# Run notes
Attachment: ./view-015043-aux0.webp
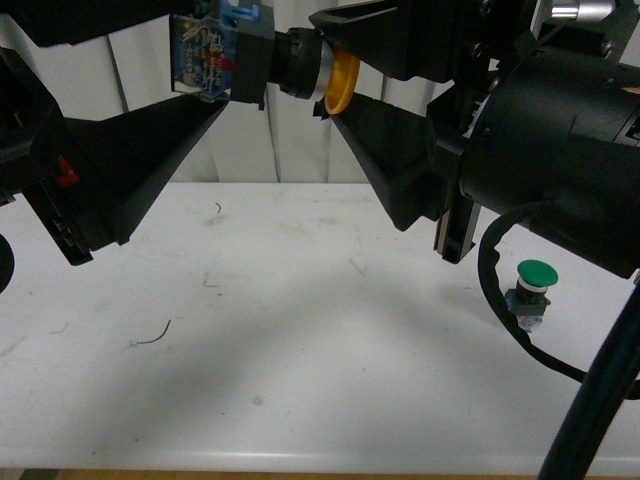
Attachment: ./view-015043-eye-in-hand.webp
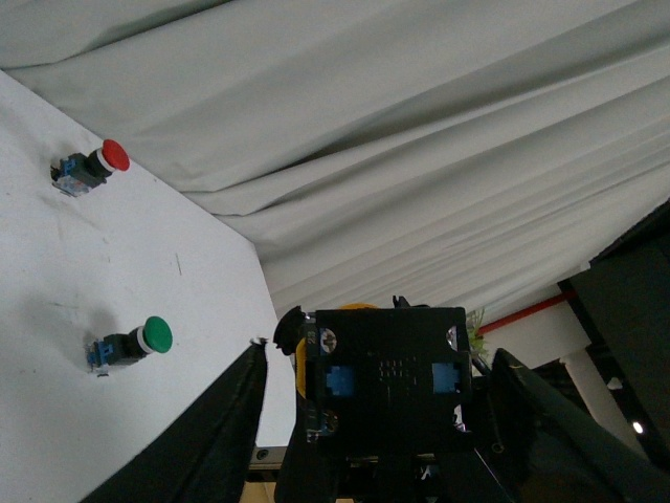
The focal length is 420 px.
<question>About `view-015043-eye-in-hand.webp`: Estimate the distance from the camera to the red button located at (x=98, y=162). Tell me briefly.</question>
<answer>Roughly 0.453 meters from the viewpoint.</answer>
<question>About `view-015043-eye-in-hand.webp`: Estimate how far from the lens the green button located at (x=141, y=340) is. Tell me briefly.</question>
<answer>That's 0.397 meters.</answer>
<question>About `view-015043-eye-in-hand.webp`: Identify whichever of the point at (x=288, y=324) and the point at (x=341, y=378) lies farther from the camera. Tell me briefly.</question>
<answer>The point at (x=288, y=324).</answer>
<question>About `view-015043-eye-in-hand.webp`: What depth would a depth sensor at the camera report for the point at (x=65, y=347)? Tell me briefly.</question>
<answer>Around 0.383 meters.</answer>
